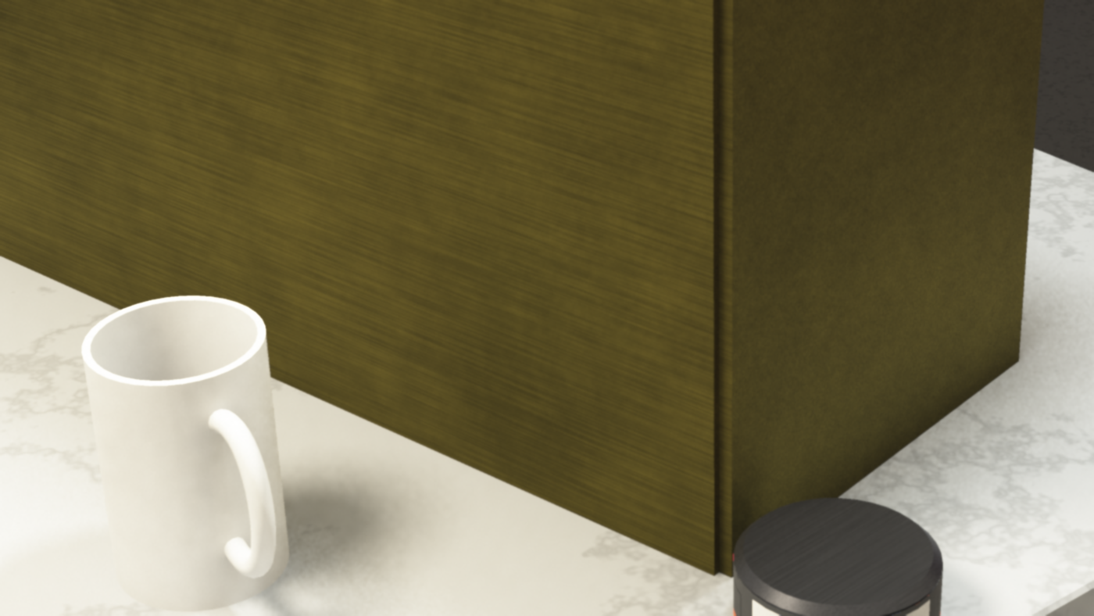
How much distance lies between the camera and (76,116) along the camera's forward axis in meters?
1.174

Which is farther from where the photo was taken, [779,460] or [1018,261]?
[1018,261]

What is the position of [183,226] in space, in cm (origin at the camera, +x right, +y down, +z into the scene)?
(-18.2, -4.1, 114.9)

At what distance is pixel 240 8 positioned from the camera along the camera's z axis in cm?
105.1

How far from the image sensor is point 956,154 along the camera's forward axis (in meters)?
1.025

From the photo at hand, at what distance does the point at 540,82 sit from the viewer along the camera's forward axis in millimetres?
938

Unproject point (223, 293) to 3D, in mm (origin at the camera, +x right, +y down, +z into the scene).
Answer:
(-161, -7, 1147)

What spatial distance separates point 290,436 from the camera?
1098 mm

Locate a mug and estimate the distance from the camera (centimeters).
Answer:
(187, 452), 93.8 centimeters

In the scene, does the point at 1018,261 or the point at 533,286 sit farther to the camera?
the point at 1018,261

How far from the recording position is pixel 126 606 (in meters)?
0.980

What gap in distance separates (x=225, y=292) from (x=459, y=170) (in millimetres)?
203

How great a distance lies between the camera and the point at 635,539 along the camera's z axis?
1009 mm

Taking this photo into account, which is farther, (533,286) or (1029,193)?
(1029,193)

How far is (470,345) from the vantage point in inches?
40.71

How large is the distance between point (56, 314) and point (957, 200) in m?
0.482

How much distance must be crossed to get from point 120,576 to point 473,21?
0.282 meters

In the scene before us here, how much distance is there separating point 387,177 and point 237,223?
12.1cm
